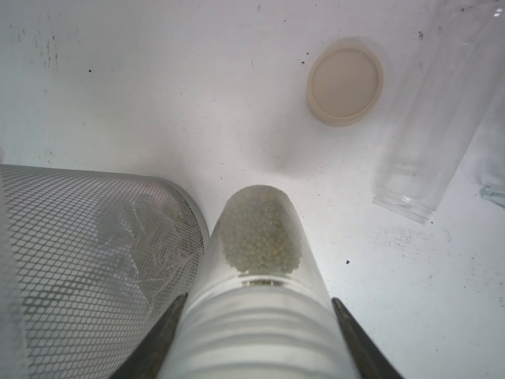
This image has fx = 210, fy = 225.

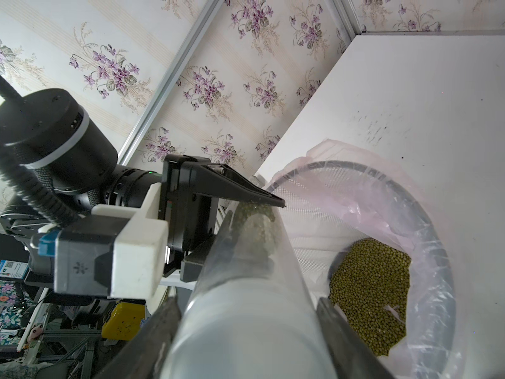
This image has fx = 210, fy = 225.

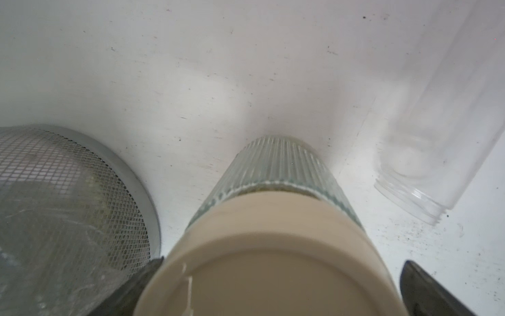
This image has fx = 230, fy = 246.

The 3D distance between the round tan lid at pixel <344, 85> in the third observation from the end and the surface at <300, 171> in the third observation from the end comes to 0.104 m.
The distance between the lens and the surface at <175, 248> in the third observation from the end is 0.230 m.
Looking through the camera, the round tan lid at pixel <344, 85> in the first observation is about 0.239 m away.
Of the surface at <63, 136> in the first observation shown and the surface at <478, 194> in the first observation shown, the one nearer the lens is the surface at <478, 194> in the first observation shown.
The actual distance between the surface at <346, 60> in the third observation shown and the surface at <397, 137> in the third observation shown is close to 0.077 m.
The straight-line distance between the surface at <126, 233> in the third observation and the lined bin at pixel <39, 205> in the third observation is 0.056 m.
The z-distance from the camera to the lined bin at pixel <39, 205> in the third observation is 0.147 m.
